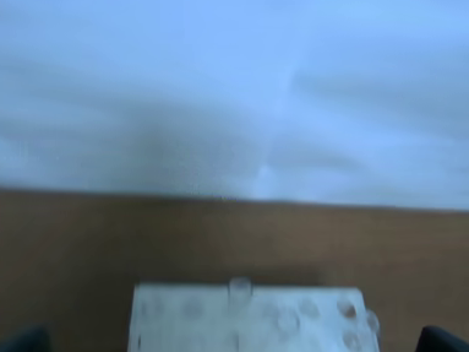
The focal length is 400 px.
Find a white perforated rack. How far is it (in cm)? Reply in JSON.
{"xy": [234, 332], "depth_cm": 28.8}
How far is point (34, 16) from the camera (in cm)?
28.0
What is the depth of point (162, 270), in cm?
40.2
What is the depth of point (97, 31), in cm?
29.0
